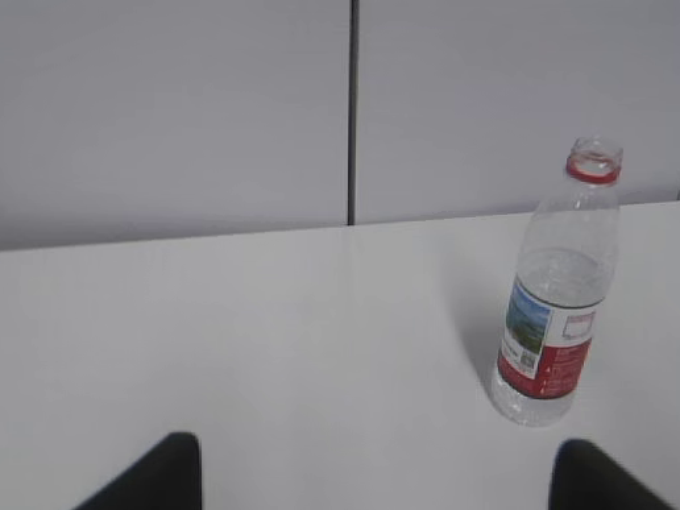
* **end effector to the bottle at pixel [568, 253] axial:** 28.4 cm.
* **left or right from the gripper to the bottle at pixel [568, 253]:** Right.
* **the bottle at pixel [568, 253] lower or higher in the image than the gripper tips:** Higher.
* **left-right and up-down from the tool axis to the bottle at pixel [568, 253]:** 11.9 cm right, 4.8 cm down.
